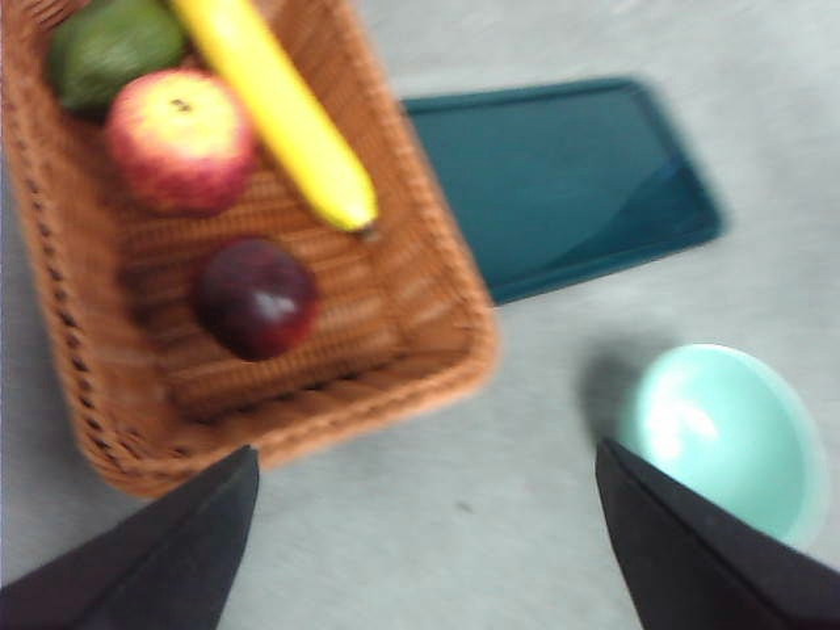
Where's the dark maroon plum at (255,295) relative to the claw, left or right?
Left
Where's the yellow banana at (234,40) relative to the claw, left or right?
Left
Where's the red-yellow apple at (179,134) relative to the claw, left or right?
Left
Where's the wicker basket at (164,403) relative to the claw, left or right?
Left
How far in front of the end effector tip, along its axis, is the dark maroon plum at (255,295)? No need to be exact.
0.15 m
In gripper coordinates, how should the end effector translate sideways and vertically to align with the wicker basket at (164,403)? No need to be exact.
0.13 m left, 0.07 m down
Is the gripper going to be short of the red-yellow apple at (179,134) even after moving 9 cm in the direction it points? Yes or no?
Yes
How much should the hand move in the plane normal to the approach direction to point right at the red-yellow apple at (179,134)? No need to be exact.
0.12 m left, 0.05 m up
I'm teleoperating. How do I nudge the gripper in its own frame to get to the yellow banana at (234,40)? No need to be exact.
0.11 m left, 0.10 m up, 0.25 m forward
